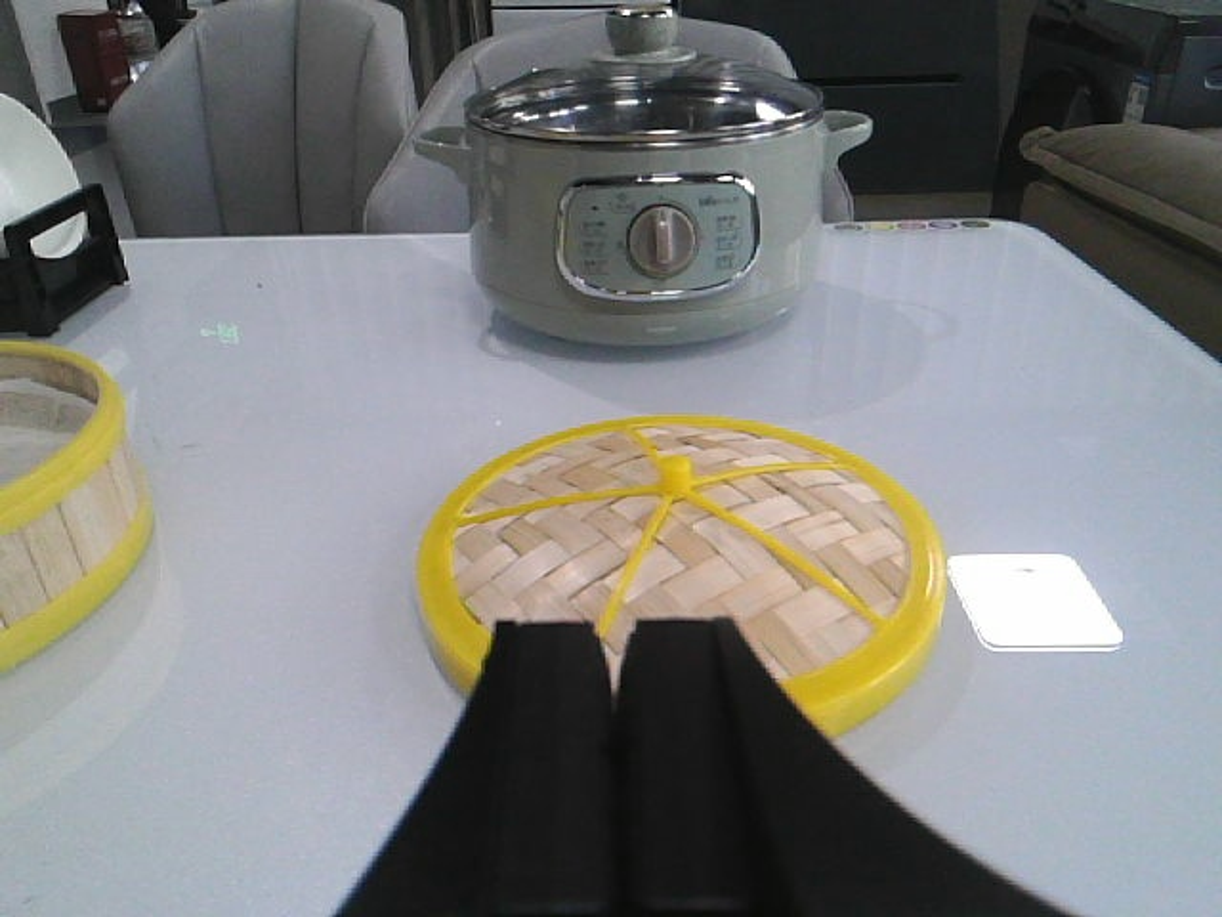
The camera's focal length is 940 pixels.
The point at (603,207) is 11 centimeters above the table.
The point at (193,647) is 0 centimeters above the table.
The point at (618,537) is 4 centimeters above the table.
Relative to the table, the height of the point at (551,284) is 6 centimeters.
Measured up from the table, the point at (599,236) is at 9 centimeters.
